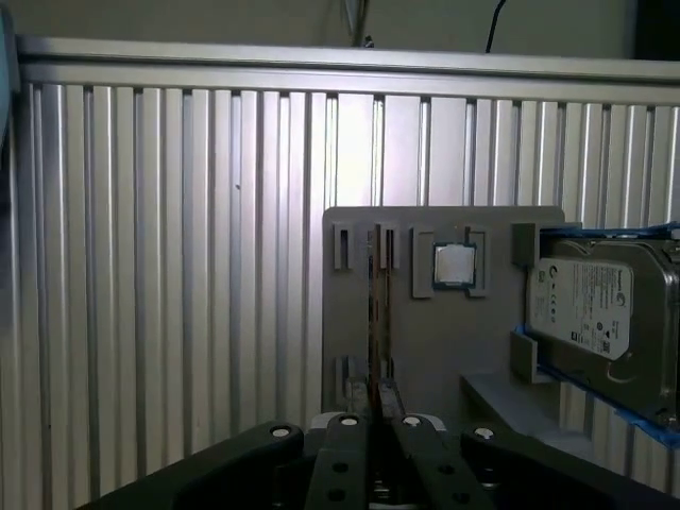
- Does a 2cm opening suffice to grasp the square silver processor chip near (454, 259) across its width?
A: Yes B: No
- B
